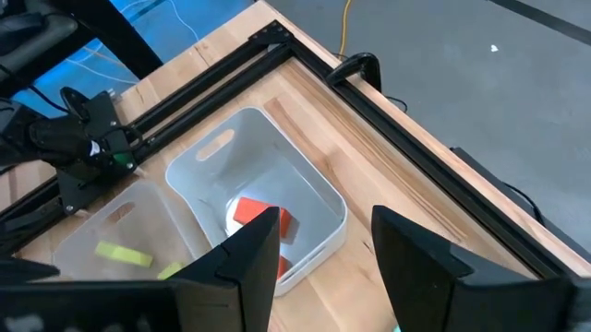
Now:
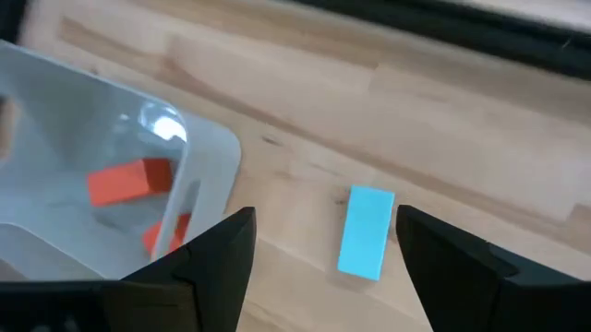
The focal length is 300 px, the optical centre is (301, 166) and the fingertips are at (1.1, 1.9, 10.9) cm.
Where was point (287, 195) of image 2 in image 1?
[360, 289]
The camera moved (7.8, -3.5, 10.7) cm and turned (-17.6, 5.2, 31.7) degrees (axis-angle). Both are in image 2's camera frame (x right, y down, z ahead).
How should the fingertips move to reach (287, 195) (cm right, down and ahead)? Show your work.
Match in image 1: (360, 289)
Lens distortion: small
Without the rotation = (360, 289) rotated by (17.6, -5.2, -31.7) degrees = (358, 156)
Parallax in x = 358 - 287 = 71 px
Pixels from centre = 358 - 301 = 57 px
Depth = (focal length × move right - pixels from centre × move ahead) / parallax = (300 × 7.8 - 57 × 10.7) / 71 = (2340 - 609.9) / 71 = 1730.1 / 71 = 24.4 cm
Right of the camera = (x - centre x) × depth / focal length = (287 - 301) × 24.4 / 300 = -1.1 cm
Down from the camera = (y - centre y) × depth / focal length = (195 - 166) × 24.4 / 300 = 2.4 cm
Offset = (right, down, depth) - fingertips = (-1.1, 2.4, 24.4) - (1.1, 1.9, 10.9) = (-2.2, 0.5, 13.5) cm
Between the fingers? no
